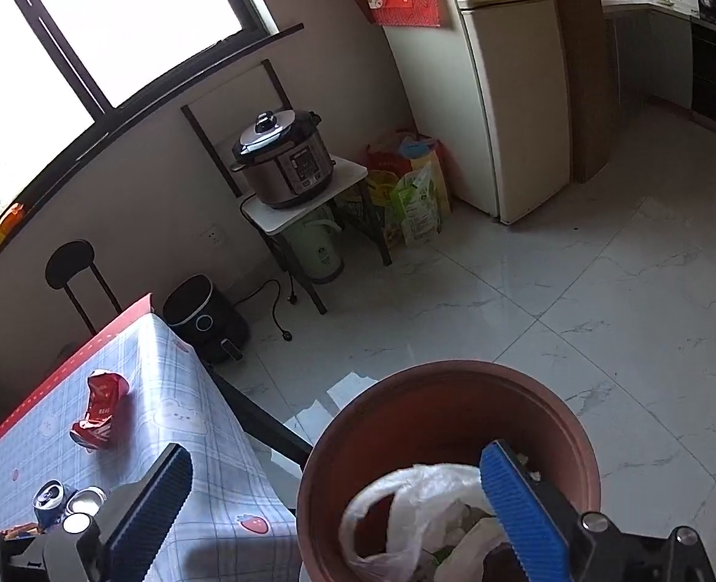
Input: What's the range from the camera to the white plastic bag at x=415, y=533? Answer in inches.
Output: That's 10.5 inches.
Input: How far from the camera would you say the fridge at x=507, y=73 is? Answer in inches.
Output: It's roughly 39.4 inches from the lens.
Input: Estimate the real-world distance between the crushed red can at x=102, y=410 and the black stool at x=75, y=269. Answer in inches.
Output: 35.0 inches
Input: In the actual world, point x=148, y=428 is how far from the brown round bin at x=550, y=422? Answer in inches.
Output: Just about 15.7 inches.
